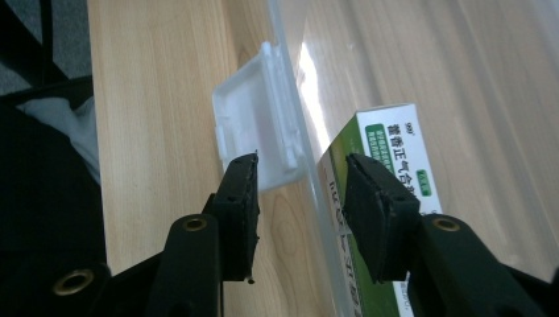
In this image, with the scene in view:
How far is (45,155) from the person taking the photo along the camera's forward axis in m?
0.275

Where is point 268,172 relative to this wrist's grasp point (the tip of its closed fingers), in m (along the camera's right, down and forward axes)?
(-0.014, 0.000, 0.030)

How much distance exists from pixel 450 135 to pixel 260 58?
17.4 centimetres

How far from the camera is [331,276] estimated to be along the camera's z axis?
203 mm

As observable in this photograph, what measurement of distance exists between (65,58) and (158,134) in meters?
0.929

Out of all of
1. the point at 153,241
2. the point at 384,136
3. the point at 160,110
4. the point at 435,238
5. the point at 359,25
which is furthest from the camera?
the point at 359,25

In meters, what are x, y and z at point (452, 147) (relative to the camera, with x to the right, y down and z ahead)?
(0.138, -0.009, 0.226)

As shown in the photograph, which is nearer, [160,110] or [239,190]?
[239,190]

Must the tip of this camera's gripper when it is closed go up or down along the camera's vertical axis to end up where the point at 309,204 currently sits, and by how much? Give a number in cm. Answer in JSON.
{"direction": "down", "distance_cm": 2.8}

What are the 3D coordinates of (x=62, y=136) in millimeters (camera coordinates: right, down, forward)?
(-222, -22, 292)

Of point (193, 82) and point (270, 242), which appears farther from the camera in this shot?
point (193, 82)

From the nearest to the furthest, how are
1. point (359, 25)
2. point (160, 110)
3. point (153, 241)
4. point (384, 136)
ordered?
1. point (384, 136)
2. point (153, 241)
3. point (160, 110)
4. point (359, 25)

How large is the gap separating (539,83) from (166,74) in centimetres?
31.2

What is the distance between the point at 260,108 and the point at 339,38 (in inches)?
5.42

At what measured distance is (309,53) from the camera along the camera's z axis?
0.243m

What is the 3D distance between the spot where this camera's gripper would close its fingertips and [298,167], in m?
0.014

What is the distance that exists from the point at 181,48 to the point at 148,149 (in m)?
0.091

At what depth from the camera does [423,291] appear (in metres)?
0.065

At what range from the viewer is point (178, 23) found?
247mm

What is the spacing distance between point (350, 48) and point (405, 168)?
155 mm

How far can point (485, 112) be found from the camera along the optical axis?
0.233 meters

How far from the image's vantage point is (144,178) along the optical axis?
0.217 metres

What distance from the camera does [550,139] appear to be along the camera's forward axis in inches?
8.99

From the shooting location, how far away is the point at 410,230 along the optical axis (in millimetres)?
70

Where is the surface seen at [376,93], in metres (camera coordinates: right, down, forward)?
(0.080, -0.054, 0.236)

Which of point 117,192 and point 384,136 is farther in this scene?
point 117,192

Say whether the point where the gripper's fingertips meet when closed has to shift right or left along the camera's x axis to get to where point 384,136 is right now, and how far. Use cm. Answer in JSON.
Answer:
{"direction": "right", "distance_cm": 3.8}
